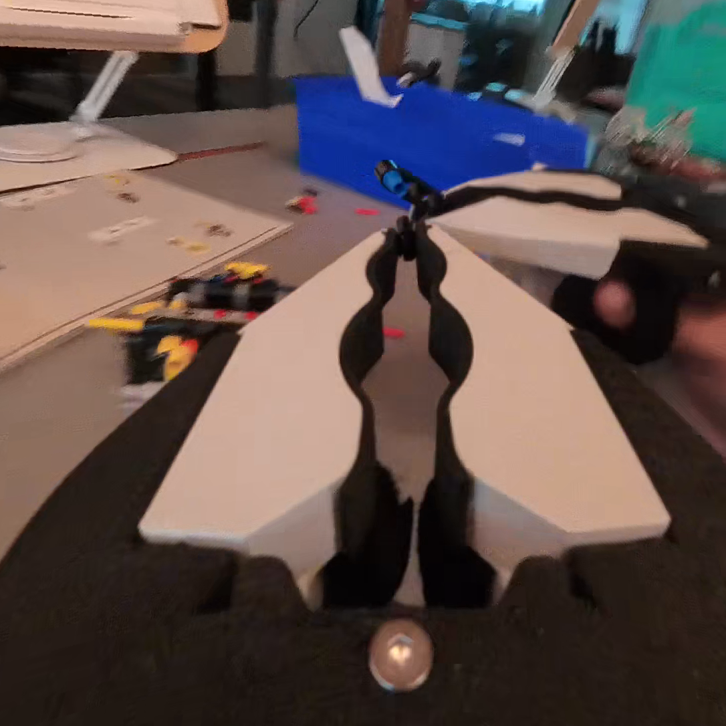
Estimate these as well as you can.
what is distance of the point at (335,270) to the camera 111 millimetres
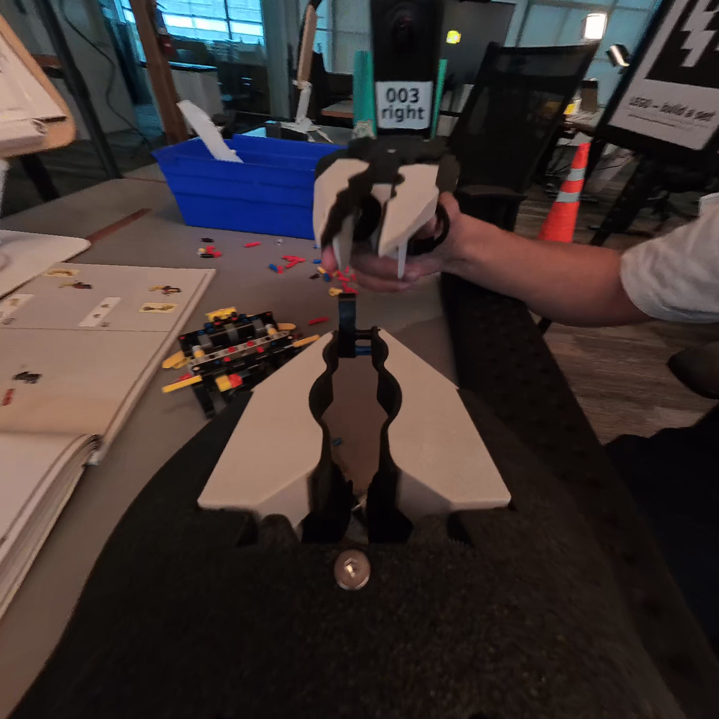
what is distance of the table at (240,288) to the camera 377 millimetres
